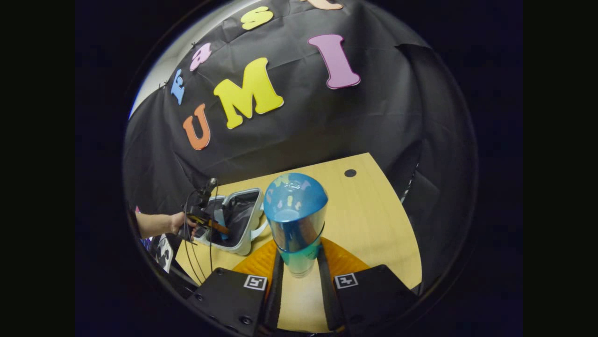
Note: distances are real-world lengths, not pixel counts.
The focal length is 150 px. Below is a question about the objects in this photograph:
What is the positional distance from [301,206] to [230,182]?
987mm

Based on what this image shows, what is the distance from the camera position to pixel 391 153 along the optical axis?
0.712 meters

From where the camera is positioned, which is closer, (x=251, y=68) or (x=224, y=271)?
(x=224, y=271)

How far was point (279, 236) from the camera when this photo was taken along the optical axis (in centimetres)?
8.2

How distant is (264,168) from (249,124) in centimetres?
29.1

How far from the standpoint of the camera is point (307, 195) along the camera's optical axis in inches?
3.02

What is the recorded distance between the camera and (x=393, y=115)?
57.7cm

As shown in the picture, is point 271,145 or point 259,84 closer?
point 259,84

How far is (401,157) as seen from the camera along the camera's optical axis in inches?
28.30

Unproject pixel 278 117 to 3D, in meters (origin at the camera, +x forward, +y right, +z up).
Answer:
(0.656, -0.085, 0.342)

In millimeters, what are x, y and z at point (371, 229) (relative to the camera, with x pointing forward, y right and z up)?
(397, 222, -160)

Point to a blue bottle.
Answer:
[295,220]

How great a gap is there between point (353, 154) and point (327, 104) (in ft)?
1.032

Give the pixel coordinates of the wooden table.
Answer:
(373,220)

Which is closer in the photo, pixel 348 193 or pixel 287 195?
pixel 287 195

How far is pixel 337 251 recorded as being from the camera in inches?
4.35

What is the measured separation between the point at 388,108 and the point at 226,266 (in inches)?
40.56

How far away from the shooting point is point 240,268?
0.086 metres

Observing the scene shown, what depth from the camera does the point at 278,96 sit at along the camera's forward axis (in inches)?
23.13
